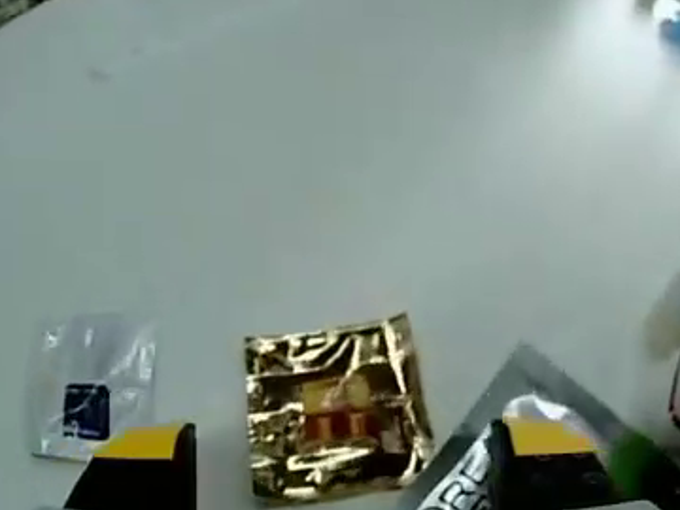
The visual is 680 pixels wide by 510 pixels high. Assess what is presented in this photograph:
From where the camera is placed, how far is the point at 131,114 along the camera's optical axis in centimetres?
23.3

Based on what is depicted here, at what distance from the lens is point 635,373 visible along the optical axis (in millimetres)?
135

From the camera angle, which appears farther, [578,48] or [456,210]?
[578,48]

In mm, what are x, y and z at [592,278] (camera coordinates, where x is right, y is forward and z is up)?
(120, 163, -11)

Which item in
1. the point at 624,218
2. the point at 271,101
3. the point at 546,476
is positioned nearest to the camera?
the point at 546,476

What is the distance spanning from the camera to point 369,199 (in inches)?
7.37

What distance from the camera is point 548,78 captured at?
10.80 inches

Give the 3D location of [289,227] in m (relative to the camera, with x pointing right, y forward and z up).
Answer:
(-0.022, 0.177, 0.012)

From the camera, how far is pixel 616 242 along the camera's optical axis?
0.576 ft

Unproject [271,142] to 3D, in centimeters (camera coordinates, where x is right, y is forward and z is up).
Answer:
(-3.7, 21.1, 6.1)

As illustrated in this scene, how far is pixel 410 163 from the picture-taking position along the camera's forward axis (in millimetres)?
202

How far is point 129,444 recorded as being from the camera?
0.086 meters

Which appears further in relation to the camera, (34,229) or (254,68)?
(254,68)

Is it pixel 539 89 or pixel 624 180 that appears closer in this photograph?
pixel 624 180

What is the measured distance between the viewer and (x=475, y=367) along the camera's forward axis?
14.0 cm

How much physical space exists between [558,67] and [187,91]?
30.8 cm

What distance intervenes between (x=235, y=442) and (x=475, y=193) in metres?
0.156

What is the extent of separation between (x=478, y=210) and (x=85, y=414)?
0.195m

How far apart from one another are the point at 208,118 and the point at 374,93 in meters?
0.106

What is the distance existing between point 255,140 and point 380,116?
7.4cm

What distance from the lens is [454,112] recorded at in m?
0.233

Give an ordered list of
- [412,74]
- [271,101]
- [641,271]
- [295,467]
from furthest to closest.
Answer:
[412,74]
[271,101]
[641,271]
[295,467]

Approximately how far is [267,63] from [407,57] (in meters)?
0.105
